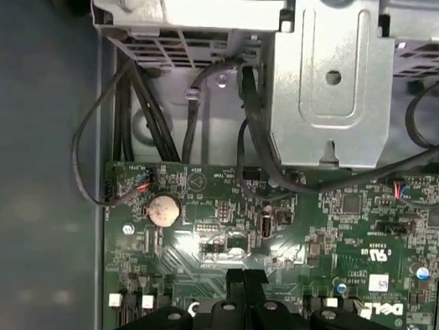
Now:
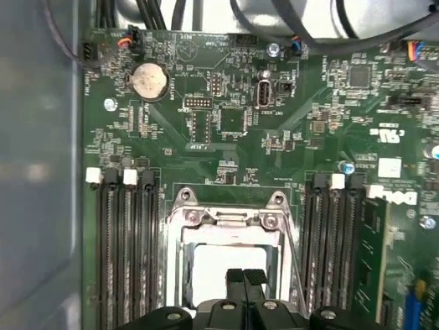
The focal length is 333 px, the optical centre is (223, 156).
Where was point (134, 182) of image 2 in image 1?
[151, 305]
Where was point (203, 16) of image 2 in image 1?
[211, 144]
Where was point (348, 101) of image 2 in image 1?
[342, 225]
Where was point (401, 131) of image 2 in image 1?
[389, 251]
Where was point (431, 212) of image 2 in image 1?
[416, 321]
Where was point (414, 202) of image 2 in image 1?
[400, 313]
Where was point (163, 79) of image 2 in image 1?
[176, 210]
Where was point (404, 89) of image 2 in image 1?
[391, 214]
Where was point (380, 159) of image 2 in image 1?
[370, 275]
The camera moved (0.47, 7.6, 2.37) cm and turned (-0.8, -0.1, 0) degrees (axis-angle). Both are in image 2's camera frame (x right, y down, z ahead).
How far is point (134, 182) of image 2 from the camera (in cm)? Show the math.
In image 1: (151, 305)
Lens distortion: small
Corrected for the turn = (151, 305) rotated by (0.8, 0.1, 0) degrees = (152, 299)
Shift in y = 299 − 182 = 117 px
Pixels from centre = 299 − 156 = 143 px
Depth = (focal length × move down − pixels from centre × move ahead) ÷ shift = (333 × 7.6 − 143 × 2.37) ÷ 117 = (2530.8 − 338.91) ÷ 117 = 2191.89 ÷ 117 = 18.7 cm
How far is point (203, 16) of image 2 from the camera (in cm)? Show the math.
In image 1: (211, 144)
Lens distortion: small
Corrected for the turn = (211, 144) rotated by (0.8, 0.1, 0) degrees = (212, 139)
Shift in y = 139 − 16 = 123 px
Pixels from centre = 139 − 156 = -17 px
Depth = (focal length × move down − pixels from centre × move ahead) ÷ shift = (333 × 7.6 − (-17) × 2.37) ÷ 123 = (2530.8 − (-40.29)) ÷ 123 = 2571.09 ÷ 123 = 20.9 cm
